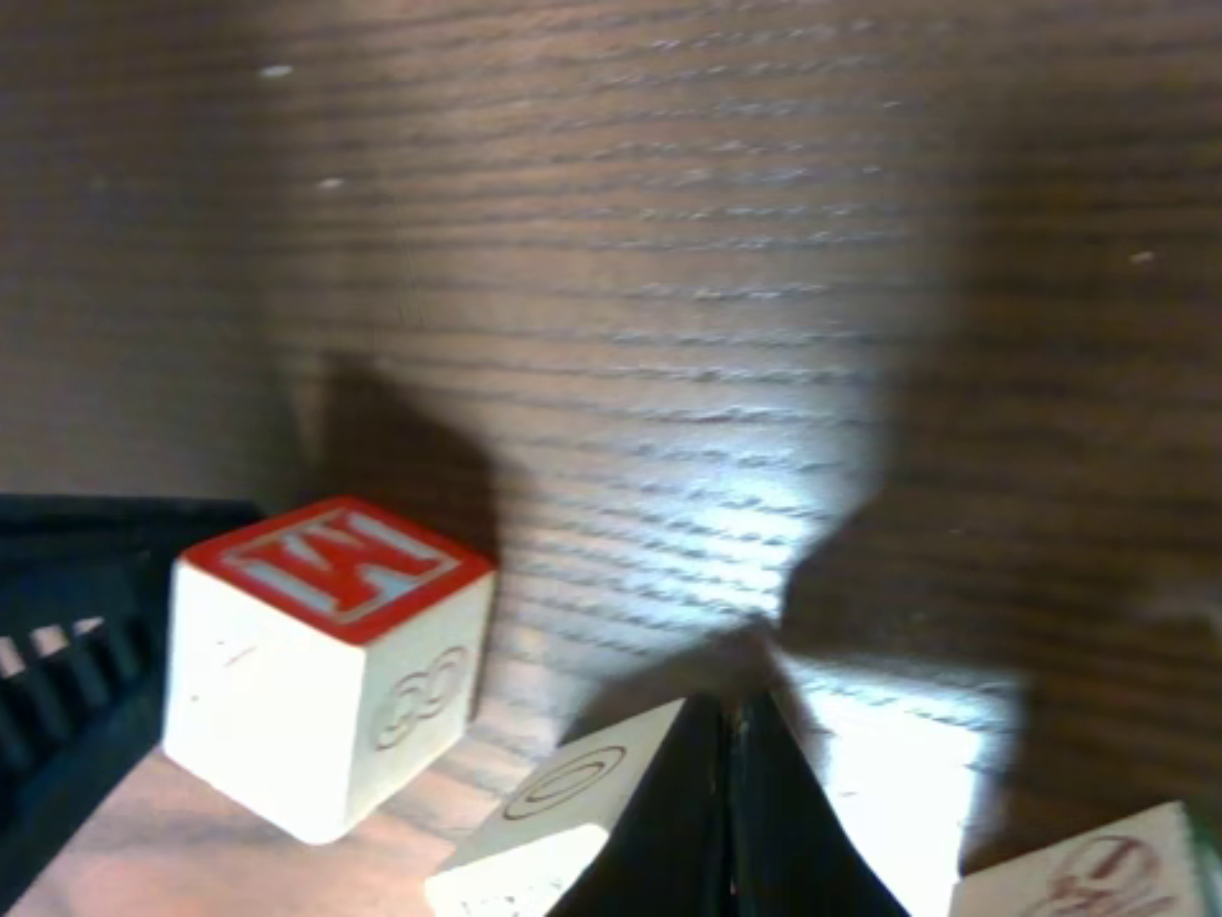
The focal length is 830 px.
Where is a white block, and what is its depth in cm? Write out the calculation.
Pixel: (332, 599)
Edge pixels: (287, 830), (349, 497)
Span in pixels = √((349 - 287)² + (830 - 497)²) = 339 px
Physical span ≈ 4.5 cm
Depth = focal length · physical span / span in pixels = 830 · 4.5 / 339 = 11.0 cm
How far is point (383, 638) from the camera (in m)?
0.100
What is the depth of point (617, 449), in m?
0.110
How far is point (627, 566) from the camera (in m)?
0.112
